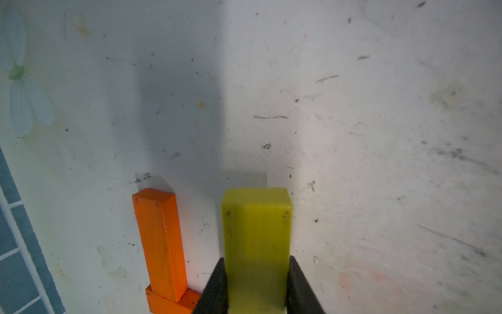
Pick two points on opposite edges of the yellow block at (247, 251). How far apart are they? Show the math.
Physical size ≈ 2.7 cm
Edge pixels: (225, 251), (289, 251)
Size in pixels = 289 − 225 = 64 px
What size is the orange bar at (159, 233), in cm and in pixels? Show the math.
Physical size ≈ 9.3 cm
Edge pixels: (152, 188), (169, 299)
Size in pixels = √((169 − 152)² + (299 − 188)²) = 112 px
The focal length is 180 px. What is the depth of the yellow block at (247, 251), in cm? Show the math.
Distance from the camera = focal length × physical size / size in pixels = 180 × 2.7 / 64 = 7.6 cm
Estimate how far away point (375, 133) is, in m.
0.08
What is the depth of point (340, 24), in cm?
7.4
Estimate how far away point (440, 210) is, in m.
0.08
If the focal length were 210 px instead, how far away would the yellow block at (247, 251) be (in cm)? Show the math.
Distance from the camera = focal length × physical size / size in pixels = 210 × 2.7 / 64 = 8.9 cm
